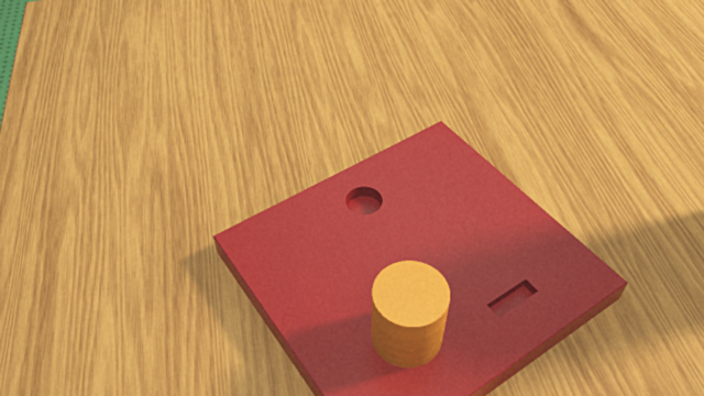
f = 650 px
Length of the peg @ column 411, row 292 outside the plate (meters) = 0.03
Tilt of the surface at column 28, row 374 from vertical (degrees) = 90
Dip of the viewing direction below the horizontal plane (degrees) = 49
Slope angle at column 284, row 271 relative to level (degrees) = 0
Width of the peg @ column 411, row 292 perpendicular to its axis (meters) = 0.03
